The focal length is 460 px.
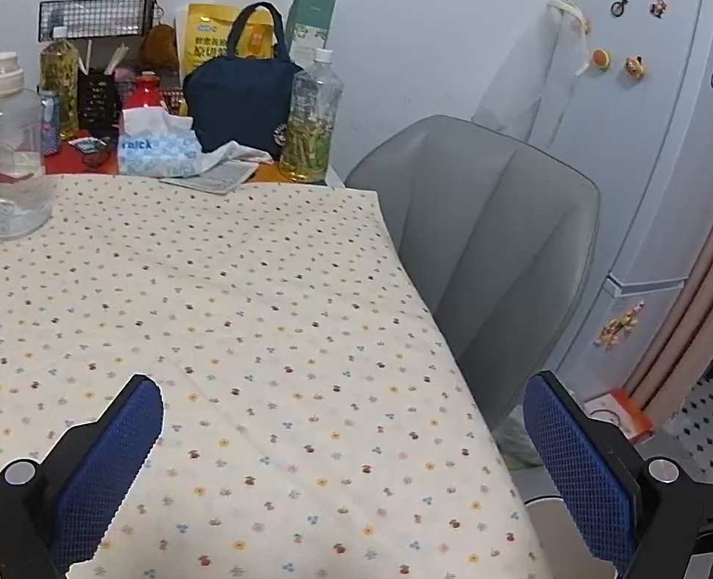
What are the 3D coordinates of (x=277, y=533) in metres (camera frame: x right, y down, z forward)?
(-0.051, 0.165, 0.271)

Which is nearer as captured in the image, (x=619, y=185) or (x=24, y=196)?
(x=24, y=196)

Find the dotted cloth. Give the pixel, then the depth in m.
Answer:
[162,340], 0.393 m

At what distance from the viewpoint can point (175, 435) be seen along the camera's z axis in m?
0.32

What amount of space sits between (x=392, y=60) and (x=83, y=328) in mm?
1035

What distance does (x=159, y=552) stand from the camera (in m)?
0.24

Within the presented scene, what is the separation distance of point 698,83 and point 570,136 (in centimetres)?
44.5

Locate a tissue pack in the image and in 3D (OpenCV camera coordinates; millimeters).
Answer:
(157, 148), at (-312, -219, 641)

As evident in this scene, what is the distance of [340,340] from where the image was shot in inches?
17.84

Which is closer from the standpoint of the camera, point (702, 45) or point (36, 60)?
point (702, 45)

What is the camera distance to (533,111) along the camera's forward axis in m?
1.26

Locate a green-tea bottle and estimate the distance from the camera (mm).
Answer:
(312, 114), 712 mm

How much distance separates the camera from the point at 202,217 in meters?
0.59

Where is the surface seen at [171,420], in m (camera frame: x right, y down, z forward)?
(-0.144, 0.105, 0.326)

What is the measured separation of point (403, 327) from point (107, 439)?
1.380 feet

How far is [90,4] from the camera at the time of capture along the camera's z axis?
0.69 m

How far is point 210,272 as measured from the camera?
19.49 inches

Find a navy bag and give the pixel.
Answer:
(240, 96)

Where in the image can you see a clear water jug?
[4, 155]

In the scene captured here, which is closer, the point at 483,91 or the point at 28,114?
the point at 28,114

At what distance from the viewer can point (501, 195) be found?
0.75m

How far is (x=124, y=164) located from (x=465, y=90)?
38.51 inches
